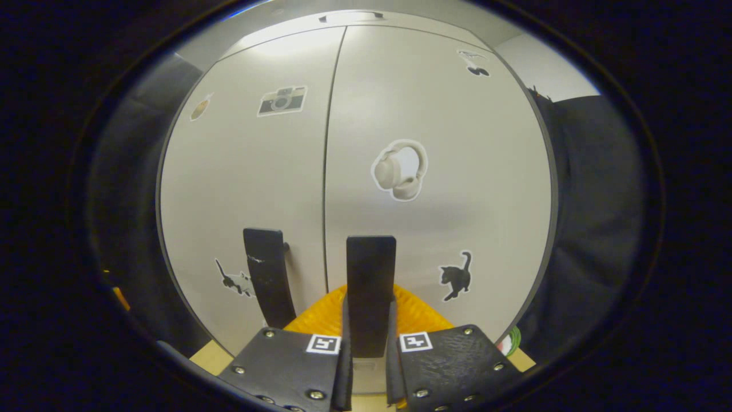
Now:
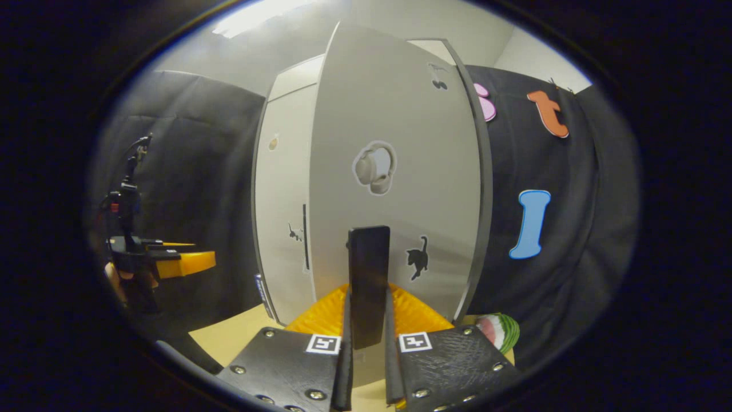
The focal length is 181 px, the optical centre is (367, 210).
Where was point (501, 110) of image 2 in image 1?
hidden
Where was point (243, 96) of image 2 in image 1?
[191, 71]
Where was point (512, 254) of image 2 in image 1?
hidden
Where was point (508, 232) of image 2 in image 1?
hidden
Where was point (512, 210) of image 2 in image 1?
hidden
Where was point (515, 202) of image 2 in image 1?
hidden
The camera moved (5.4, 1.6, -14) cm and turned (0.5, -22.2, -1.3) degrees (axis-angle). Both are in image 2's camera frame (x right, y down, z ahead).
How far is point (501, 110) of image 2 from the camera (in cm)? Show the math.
Match in image 1: hidden, so can't triangulate
Depth by eye ≈ 36.8 cm
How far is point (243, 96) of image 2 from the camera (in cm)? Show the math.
Match in image 1: (191, 71)
Lens distortion: too large to triangulate
Depth by eye ≈ 54.9 cm
